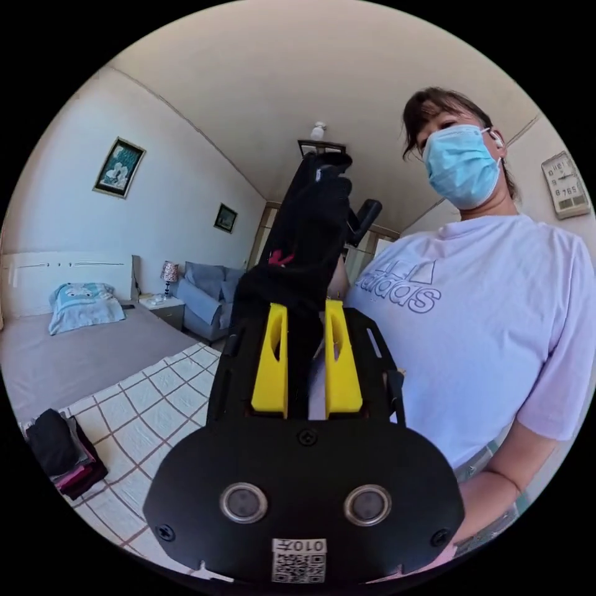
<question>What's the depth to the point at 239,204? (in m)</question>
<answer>3.14m.</answer>
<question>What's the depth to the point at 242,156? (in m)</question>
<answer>2.17m.</answer>
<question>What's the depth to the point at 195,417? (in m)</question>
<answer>0.64m.</answer>
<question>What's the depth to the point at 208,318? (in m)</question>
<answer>2.04m.</answer>
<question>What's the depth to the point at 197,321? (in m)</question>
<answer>2.10m.</answer>
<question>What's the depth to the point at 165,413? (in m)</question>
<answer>0.58m.</answer>
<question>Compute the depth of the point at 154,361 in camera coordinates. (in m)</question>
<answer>0.87m.</answer>
